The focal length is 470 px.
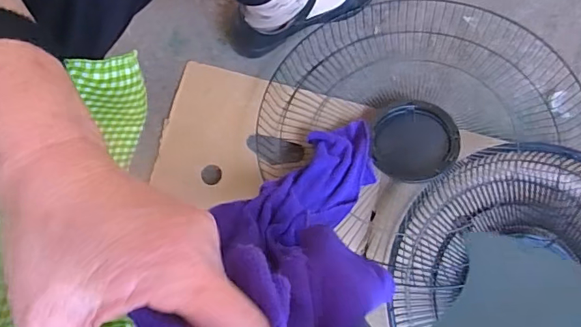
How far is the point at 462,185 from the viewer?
25.87 inches

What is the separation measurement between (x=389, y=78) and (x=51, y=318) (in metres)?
0.607

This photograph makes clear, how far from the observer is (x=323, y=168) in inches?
23.50

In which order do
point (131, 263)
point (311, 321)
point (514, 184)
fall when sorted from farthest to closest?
point (514, 184), point (311, 321), point (131, 263)

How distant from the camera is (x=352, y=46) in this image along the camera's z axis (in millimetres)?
702

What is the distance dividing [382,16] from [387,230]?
12.53 inches

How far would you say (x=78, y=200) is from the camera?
0.577 feet

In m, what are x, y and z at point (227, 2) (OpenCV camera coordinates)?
(-0.093, -0.237, 0.687)

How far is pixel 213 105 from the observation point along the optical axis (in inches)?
26.19

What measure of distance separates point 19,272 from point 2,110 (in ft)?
0.219

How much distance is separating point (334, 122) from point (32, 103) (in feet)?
1.646

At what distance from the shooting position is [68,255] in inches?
6.52

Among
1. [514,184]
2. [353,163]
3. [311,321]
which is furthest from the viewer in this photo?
[514,184]

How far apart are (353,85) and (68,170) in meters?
0.554

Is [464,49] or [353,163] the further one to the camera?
[464,49]

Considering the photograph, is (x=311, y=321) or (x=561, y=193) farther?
(x=561, y=193)

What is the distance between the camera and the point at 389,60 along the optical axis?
0.698 metres

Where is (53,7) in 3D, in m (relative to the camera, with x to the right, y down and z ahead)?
(-0.151, -0.099, 0.297)

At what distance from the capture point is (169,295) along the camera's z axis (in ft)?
0.520

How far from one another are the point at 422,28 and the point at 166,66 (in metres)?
0.380

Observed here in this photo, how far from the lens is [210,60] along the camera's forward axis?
2.222ft

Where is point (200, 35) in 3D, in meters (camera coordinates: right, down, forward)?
(-0.133, -0.188, 0.687)
